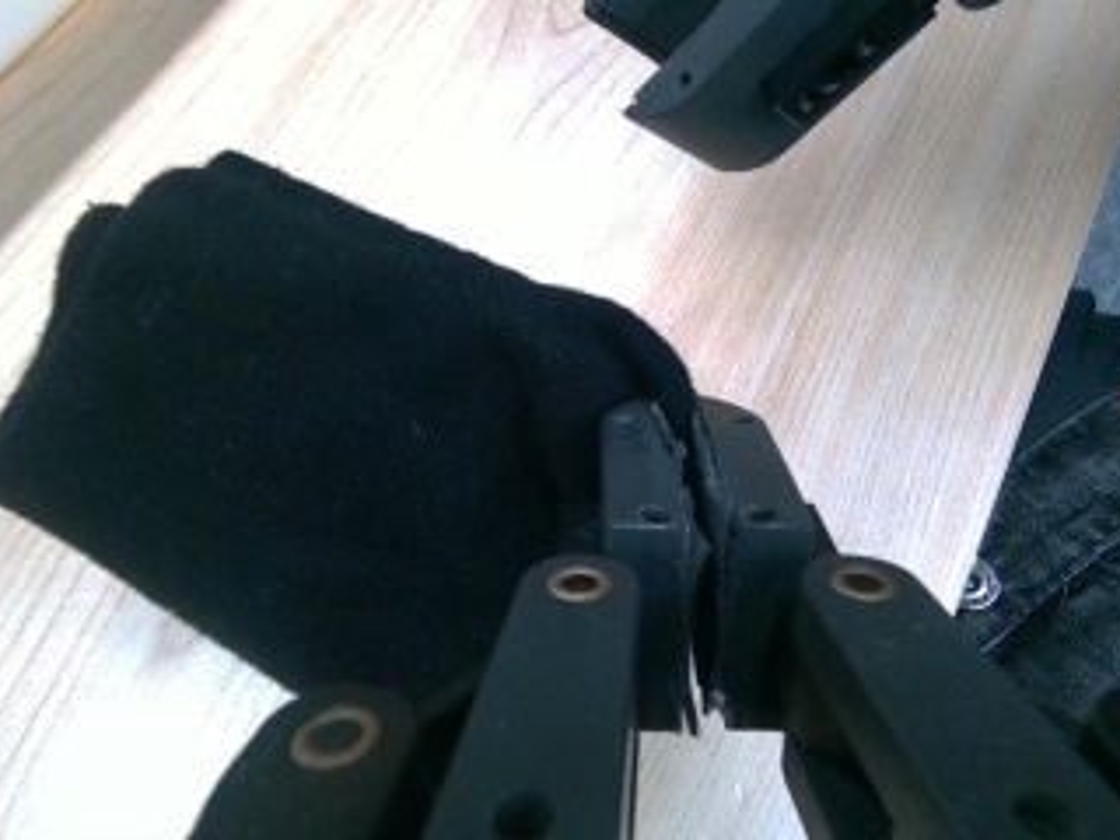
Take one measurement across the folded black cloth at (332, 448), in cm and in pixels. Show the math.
True span: about 6.7 cm
Opposite edges: (44, 334), (558, 538)
Apparent span = sqrt((558 - 44)^2 + (538 - 334)^2) = 553 px
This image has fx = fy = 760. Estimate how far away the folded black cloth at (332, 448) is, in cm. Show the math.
Distance = focal length * true span / apparent span = 760 * 6.7 / 553 = 9.2 cm
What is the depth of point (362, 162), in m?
0.16
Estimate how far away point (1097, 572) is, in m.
0.23
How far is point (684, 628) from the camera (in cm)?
7.9
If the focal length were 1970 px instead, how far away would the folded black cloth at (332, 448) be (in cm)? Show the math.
Distance = focal length * true span / apparent span = 1970 * 6.7 / 553 = 23.9 cm
